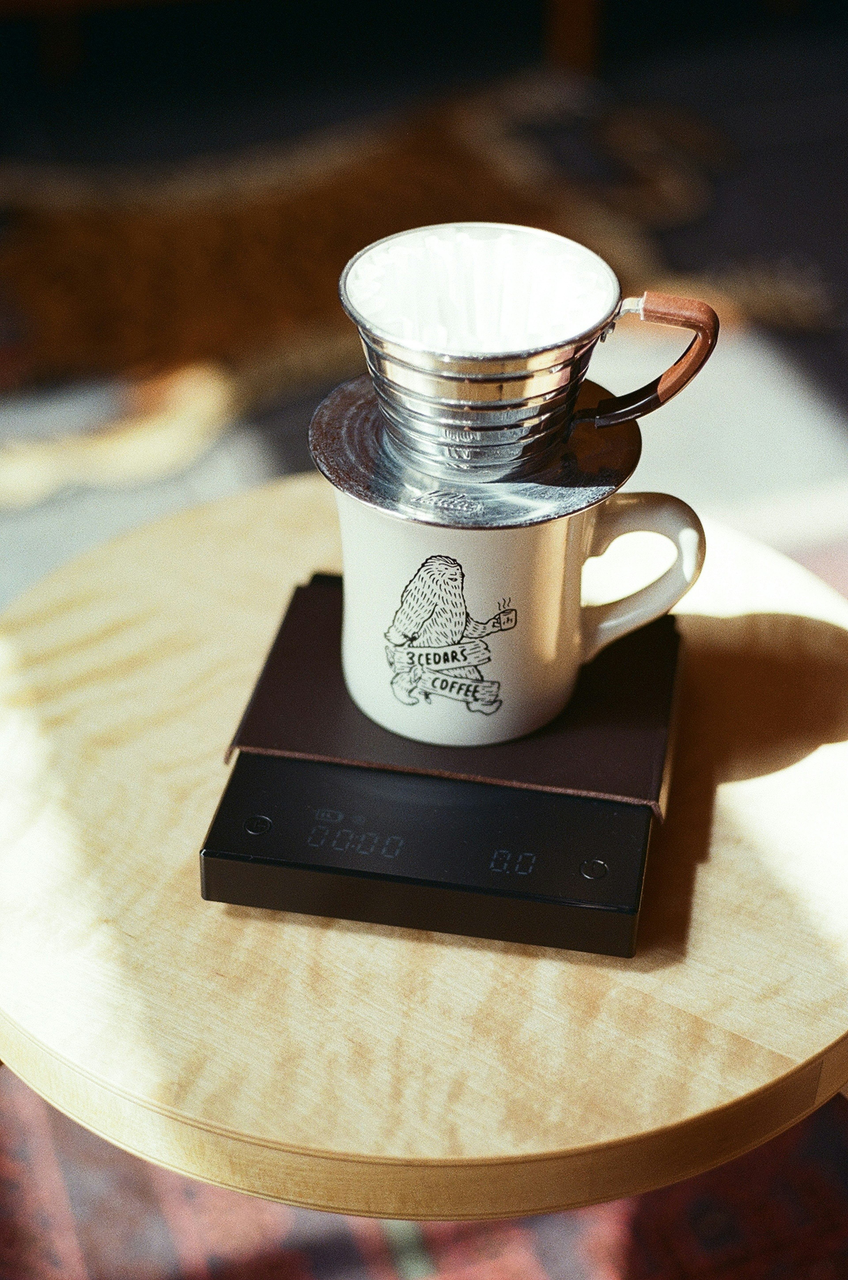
Can the hand, opened 7 cm, get around the digital coffee scale located at (447, 801)?
[1] Yes [2] No

2

Can the hand, opened 20 cm, get around the metal pour-over dripper located at (477, 341)?
[1] Yes [2] No

1

What does the dripper metal rim located at (472, 355) measure lengthwise?
[1] 13 cm [2] 9 cm [3] 5 cm [4] 21 cm

2

Tell me the distance from the viewpoint to the white paper coffee filter located at (479, 289).
[1] 42 cm [2] 68 cm

2

how long is the white paper coffee filter located at (479, 289) actually, not in the image
[1] 7 cm [2] 5 cm [3] 10 cm [4] 15 cm

3

Give the depth of the digital coffee scale located at (447, 801) relative to the camera.
[1] 369 cm [2] 120 cm [3] 68 cm [4] 211 cm

3

